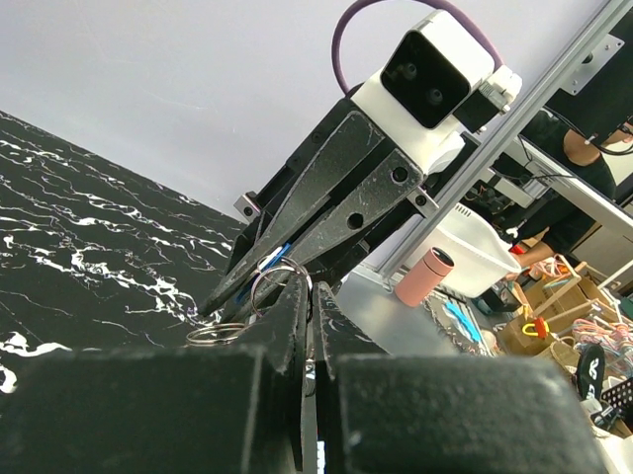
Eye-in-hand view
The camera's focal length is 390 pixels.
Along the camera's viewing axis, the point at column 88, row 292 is 48.2 cm out.
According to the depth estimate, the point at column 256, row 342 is 8.7 cm from the camera.
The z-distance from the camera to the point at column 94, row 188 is 62.7 cm.
